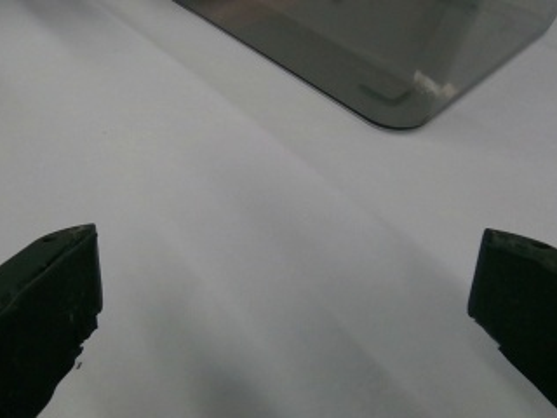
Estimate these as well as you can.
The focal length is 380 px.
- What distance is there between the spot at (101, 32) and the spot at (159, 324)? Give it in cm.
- approximately 20.4 centimeters
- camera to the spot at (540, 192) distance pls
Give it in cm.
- approximately 17.0 centimeters
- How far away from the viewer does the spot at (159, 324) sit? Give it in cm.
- approximately 12.9 centimeters
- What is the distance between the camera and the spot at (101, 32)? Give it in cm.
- approximately 23.7 centimeters
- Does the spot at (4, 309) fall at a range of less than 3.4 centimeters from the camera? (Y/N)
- N
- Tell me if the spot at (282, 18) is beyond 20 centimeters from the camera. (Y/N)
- Y
